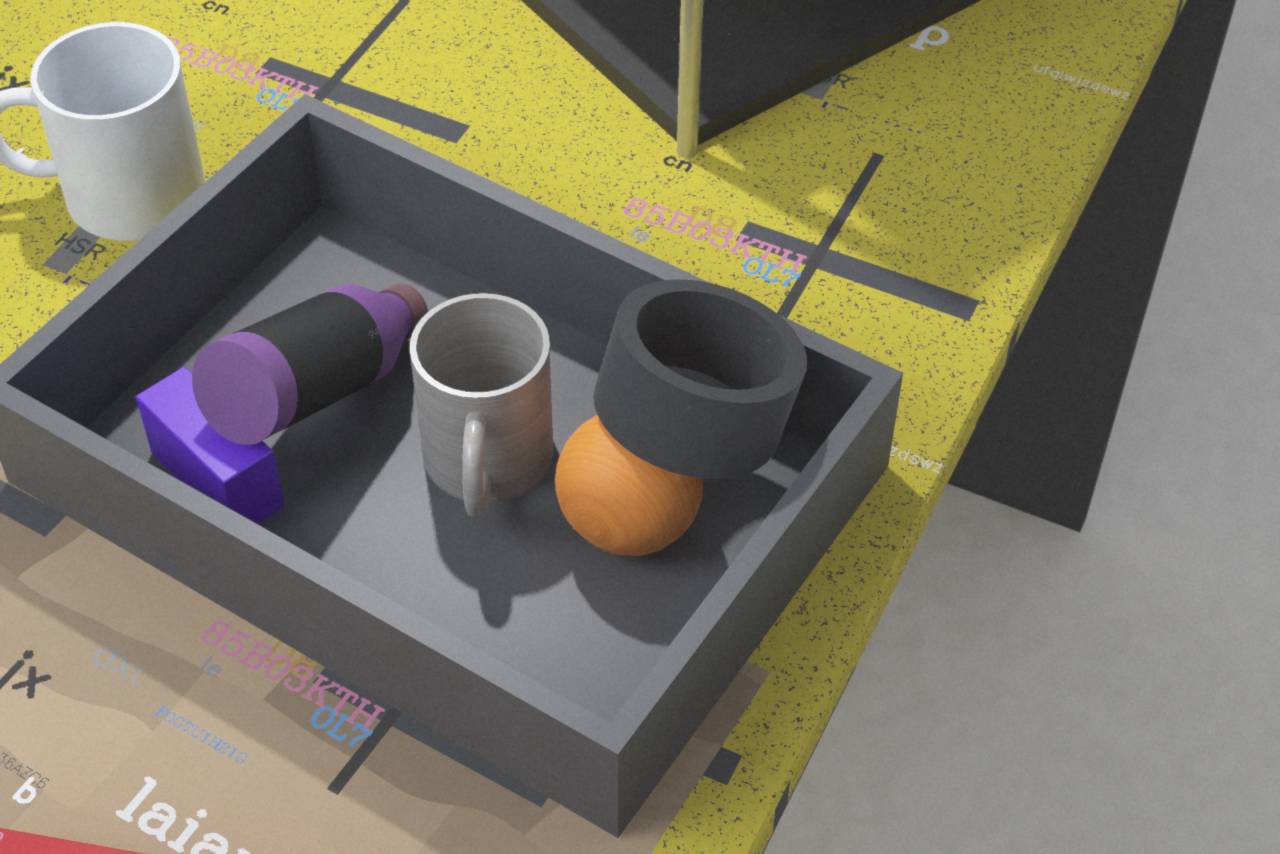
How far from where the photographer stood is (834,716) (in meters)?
1.972

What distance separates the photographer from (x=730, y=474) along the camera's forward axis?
0.986 metres

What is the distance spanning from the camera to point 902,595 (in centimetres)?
206.3

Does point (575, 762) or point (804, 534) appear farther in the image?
point (804, 534)

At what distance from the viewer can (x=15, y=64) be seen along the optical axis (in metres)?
1.280

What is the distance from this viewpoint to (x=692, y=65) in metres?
1.175

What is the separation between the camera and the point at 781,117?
1254mm

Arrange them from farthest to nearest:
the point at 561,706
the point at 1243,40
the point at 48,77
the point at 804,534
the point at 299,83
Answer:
1. the point at 1243,40
2. the point at 299,83
3. the point at 48,77
4. the point at 804,534
5. the point at 561,706

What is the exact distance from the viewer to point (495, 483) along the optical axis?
1.048 m

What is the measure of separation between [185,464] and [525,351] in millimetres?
182

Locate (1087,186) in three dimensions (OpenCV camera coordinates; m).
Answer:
(0.267, -0.143, 1.224)

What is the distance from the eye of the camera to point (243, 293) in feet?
3.782

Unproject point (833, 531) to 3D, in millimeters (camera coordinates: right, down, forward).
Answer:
(98, 53, 1040)

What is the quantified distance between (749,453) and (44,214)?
473 mm

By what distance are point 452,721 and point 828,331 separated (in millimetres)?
328

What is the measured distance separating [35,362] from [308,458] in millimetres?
146

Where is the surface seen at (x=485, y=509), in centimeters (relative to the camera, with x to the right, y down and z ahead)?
(-7.6, 4.1, 101.6)

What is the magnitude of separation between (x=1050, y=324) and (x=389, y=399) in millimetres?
971

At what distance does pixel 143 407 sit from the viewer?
3.423ft

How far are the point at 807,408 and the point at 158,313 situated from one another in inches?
13.82

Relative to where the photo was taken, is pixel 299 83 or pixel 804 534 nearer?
pixel 804 534

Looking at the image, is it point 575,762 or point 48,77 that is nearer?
point 575,762

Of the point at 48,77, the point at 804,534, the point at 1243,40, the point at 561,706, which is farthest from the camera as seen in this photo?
the point at 1243,40
